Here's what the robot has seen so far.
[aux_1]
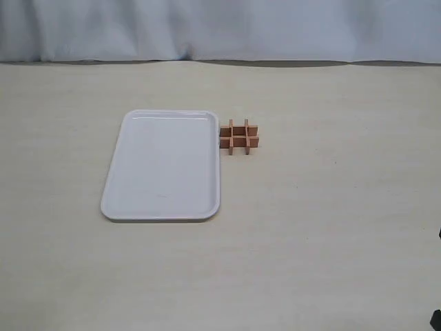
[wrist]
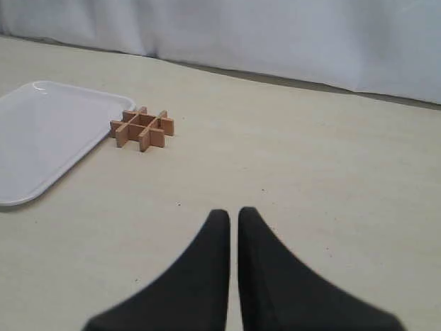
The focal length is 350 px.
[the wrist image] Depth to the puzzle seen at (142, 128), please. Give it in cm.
The depth is 46.8 cm.
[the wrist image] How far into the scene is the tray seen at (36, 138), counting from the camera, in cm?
Somewhere near 46.8 cm.
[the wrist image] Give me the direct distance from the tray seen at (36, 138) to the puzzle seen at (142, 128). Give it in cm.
They're about 14.0 cm apart.
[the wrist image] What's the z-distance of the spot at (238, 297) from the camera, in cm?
I'd say 30.8 cm.
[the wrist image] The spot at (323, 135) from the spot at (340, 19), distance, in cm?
21.2 cm
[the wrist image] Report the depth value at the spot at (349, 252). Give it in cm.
Estimated at 35.6 cm.
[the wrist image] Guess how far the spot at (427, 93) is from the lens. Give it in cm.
62.4 cm, roughly.
